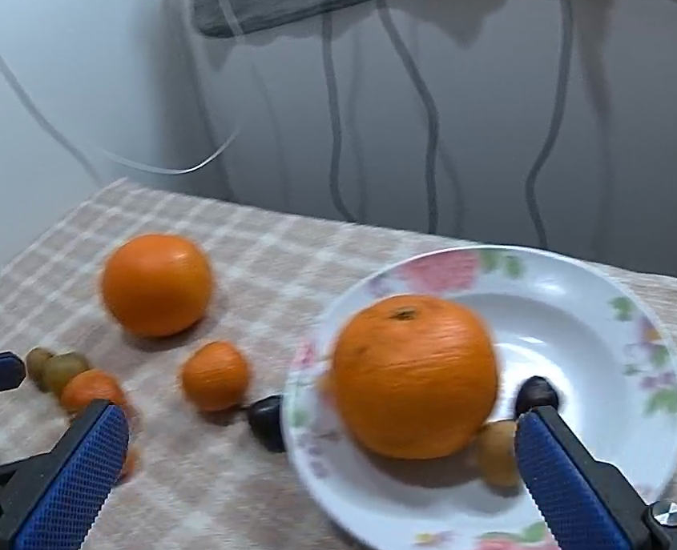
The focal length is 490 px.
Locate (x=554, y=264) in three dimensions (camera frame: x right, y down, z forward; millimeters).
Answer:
(117, -5, 249)

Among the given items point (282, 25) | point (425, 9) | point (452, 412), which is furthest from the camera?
point (282, 25)

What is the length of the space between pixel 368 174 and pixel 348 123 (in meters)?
0.066

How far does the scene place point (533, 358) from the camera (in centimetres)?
23.5

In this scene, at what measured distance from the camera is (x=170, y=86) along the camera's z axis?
570mm

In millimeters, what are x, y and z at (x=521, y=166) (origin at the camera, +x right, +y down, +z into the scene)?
(184, -108, 464)

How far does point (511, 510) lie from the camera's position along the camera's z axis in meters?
0.174

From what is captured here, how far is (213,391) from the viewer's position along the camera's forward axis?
0.234 meters

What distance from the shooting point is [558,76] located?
1.267 feet

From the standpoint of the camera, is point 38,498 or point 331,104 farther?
point 331,104

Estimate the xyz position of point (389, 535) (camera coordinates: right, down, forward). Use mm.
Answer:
(19, 93, 158)

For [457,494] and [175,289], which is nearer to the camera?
[457,494]

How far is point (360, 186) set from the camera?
1.909ft

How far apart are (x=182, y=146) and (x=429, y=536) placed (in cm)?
57.8

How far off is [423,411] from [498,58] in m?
0.358

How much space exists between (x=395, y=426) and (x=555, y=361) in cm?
10.3

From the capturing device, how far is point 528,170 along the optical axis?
0.462 metres

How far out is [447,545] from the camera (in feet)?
0.504

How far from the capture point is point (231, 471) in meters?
0.222

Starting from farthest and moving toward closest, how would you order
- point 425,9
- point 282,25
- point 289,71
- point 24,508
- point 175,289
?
point 289,71, point 282,25, point 425,9, point 175,289, point 24,508

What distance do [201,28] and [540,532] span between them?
57.7 centimetres

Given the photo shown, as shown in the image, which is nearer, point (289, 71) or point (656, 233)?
point (656, 233)

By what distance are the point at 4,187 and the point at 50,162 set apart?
62 mm
